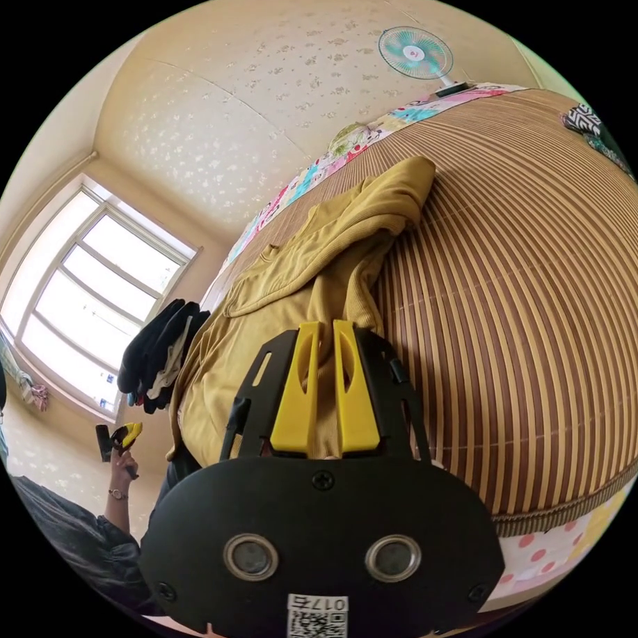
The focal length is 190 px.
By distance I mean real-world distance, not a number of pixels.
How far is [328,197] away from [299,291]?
39.4 cm

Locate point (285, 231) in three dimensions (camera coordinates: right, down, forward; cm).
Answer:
(-11.2, -29.3, 61.4)

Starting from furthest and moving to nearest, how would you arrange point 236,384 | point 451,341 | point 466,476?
1. point 236,384
2. point 451,341
3. point 466,476

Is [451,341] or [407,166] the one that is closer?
[451,341]

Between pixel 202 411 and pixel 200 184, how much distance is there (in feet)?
7.32

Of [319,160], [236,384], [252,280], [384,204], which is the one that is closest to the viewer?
[384,204]

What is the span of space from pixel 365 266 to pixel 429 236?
7.5 centimetres

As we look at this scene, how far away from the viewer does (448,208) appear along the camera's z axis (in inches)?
6.61

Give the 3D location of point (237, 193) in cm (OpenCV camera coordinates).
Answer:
(-80.1, -124.5, 161.0)

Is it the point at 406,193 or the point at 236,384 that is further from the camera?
the point at 236,384

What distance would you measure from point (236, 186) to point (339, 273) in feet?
6.58

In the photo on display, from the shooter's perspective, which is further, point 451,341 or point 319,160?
point 319,160

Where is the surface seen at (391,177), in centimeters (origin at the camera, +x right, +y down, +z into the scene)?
(8.1, -16.1, 18.0)

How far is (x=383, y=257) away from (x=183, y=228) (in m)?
2.53

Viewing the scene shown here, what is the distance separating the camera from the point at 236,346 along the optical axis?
337 mm

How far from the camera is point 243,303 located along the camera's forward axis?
0.42 m

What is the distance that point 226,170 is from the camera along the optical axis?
1.41 meters

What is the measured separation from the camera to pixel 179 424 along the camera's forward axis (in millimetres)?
335

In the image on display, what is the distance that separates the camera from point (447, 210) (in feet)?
0.55

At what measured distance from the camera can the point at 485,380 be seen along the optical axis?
0.09 m

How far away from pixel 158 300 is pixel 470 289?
2.38m

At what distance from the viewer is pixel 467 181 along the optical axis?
6.41 inches

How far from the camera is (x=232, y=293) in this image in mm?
497
